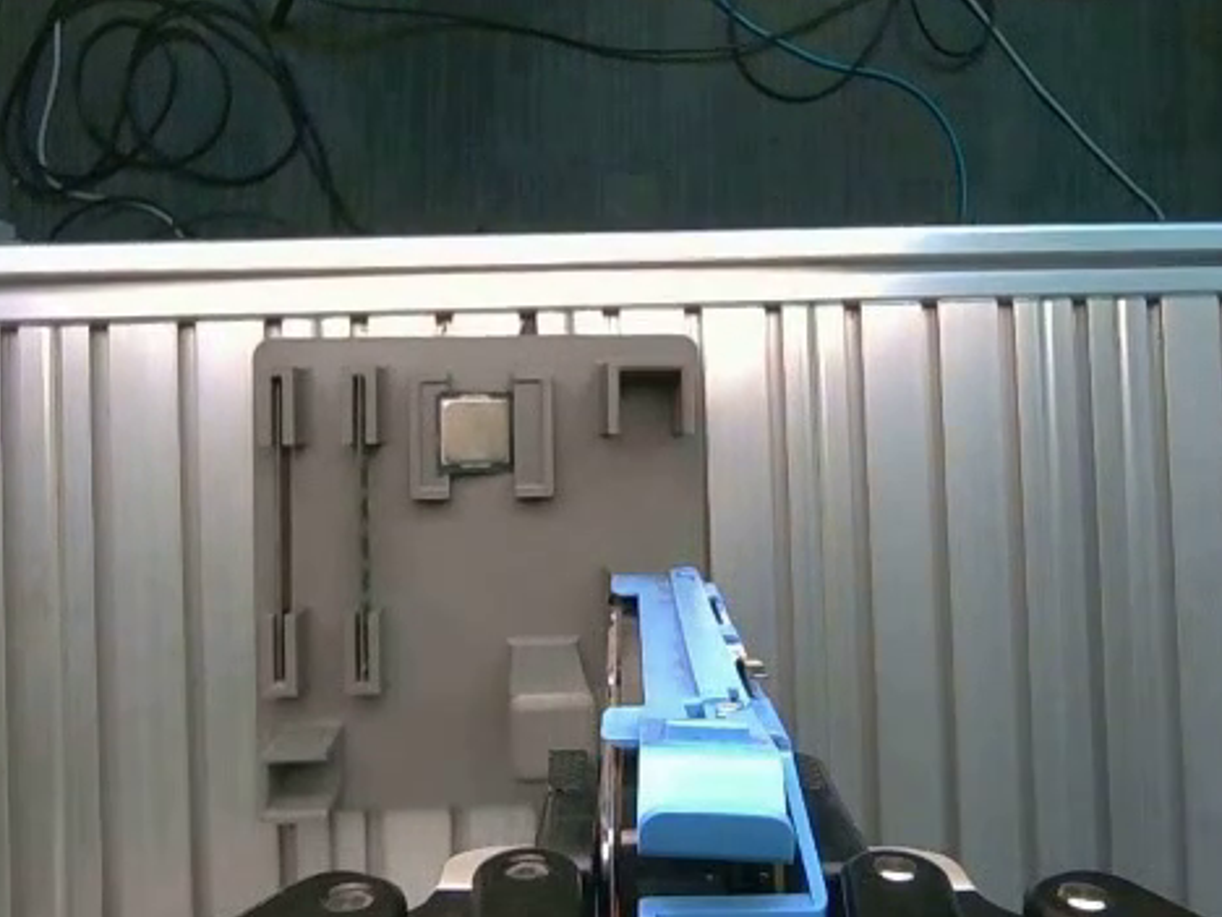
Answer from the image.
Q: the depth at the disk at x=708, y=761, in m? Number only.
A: 0.124
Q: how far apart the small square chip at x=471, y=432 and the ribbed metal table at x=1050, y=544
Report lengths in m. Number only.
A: 0.294
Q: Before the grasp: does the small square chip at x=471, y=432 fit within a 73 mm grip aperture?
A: Yep.
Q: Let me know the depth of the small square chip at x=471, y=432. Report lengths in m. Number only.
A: 0.474
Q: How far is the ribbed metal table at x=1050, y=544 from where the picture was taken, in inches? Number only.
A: 20.4
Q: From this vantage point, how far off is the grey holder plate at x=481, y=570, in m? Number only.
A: 0.481
